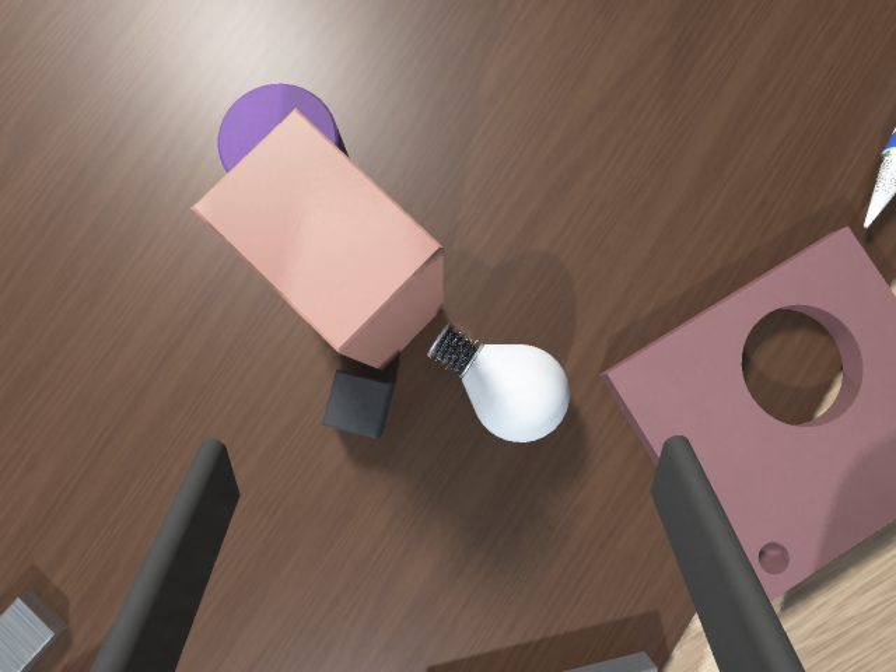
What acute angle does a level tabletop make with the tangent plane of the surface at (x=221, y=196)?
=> 0°
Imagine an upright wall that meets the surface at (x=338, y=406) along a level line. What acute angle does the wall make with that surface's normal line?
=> 0°
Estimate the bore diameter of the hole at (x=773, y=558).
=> 13 mm
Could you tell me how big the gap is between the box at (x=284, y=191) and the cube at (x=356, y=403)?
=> 4 mm
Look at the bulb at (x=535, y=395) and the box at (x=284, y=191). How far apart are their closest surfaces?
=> 8 mm
